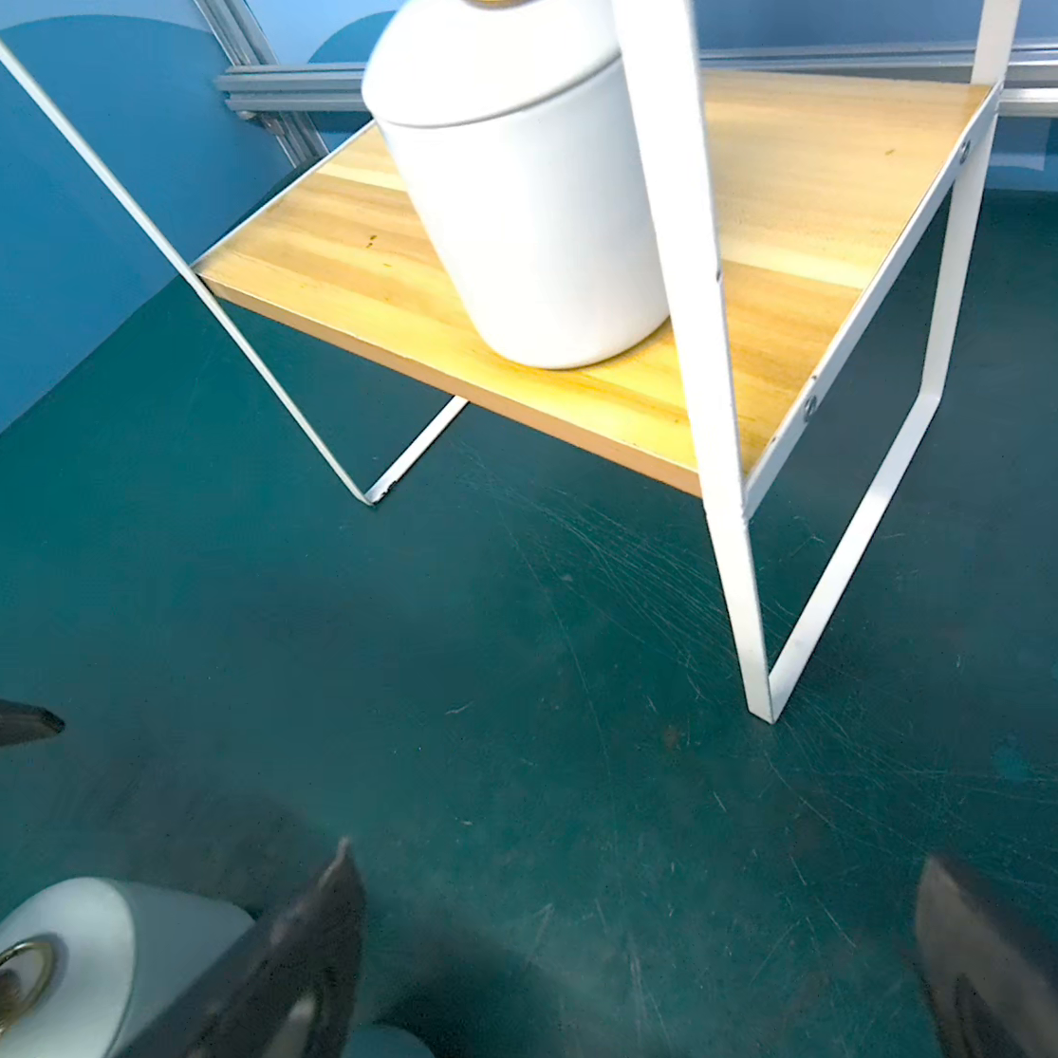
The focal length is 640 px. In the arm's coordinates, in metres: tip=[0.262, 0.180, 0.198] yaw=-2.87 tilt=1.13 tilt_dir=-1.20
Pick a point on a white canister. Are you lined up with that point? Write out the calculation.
White canister: at (496, 84)
Going straight down, the gripper lands at: (727, 1009)
Error right in the picture: about -0.020 m
Error up in the picture: about 0.146 m
Picture right, in the arm's axes = (cos(yaw), sin(yaw)) = (cos(-2.87), sin(-2.87)) = (-0.963, -0.268)
Picture up, in the arm's axes = (-sin(yaw), cos(yaw)) = (0.268, -0.963)
Move = error right * picture right + error up * picture up = -0.020 * (-0.963, -0.268) + 0.146 * (0.268, -0.963) = (0.058, -0.135) m
New position = tip + move = (0.262, 0.180) + (0.058, -0.135) = (0.320, 0.045) m
Length of the move = sqrt(0.058^2 + (-0.135)^2) = 0.147 m
Lined up (within 0.02 m)? 0.147 >= 0.02, so no
